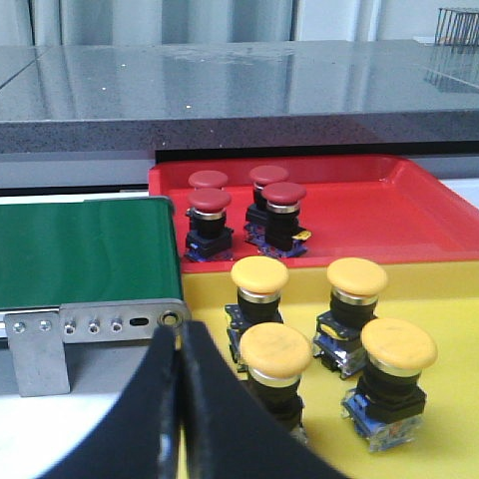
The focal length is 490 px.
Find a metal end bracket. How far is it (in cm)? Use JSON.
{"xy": [39, 348], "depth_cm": 31.2}
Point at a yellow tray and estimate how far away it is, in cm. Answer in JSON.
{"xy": [458, 329], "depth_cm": 38.1}
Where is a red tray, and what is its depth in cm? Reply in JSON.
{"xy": [378, 214], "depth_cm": 55.3}
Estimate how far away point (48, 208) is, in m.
0.423
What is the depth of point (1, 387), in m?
0.338
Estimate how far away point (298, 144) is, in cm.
59.3
